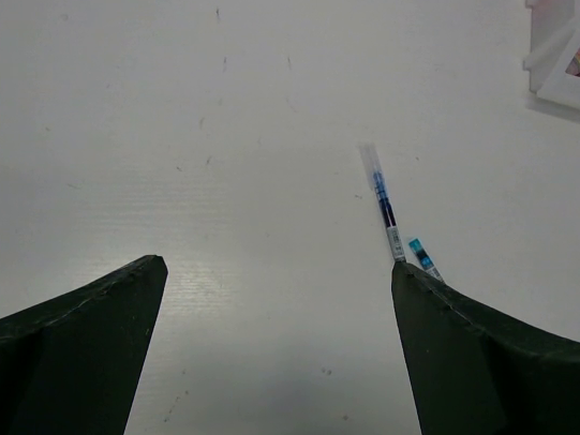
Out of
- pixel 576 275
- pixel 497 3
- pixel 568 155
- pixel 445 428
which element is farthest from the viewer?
pixel 497 3

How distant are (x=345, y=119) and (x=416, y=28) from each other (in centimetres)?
14.5

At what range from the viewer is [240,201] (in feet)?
1.233

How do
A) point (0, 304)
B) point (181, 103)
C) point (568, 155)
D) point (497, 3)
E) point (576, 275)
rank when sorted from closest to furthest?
point (0, 304) → point (181, 103) → point (576, 275) → point (568, 155) → point (497, 3)

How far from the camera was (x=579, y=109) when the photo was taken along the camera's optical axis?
1.491 ft

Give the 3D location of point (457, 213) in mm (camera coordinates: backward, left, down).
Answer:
(-410, -164, -4)

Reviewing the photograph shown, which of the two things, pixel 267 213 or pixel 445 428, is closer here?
pixel 445 428

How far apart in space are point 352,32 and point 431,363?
1.342ft

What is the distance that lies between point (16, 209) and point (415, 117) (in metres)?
0.374

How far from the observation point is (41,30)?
1.261 feet

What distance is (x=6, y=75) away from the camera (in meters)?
0.369

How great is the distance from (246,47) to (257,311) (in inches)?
10.03

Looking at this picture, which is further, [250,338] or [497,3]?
[497,3]

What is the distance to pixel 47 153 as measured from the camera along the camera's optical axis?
1.174ft

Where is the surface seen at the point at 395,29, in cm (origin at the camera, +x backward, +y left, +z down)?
(-45.3, -11.4, -20.3)

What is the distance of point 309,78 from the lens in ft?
1.375

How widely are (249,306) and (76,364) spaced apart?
26.7 centimetres

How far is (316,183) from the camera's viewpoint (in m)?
0.392

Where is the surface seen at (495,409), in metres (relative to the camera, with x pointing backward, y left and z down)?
(-0.073, -0.036, 0.034)

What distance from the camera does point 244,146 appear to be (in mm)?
389

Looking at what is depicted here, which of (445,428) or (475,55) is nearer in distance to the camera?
(445,428)

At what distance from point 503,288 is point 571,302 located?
2.98 inches

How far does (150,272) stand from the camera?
0.451 feet
